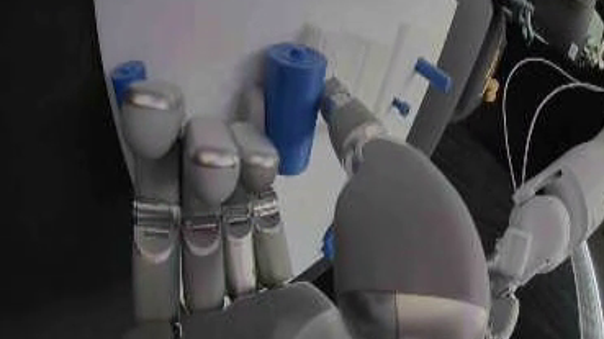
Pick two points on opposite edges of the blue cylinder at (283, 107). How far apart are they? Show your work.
Actual size ≈ 2.8 cm
Endpoints: (265, 105), (316, 113)
Size in the image = sqrt((316 - 265)^2 + (113 - 105)^2) = 52 px
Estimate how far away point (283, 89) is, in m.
0.111
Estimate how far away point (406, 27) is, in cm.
18.3
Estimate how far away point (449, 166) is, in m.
1.677
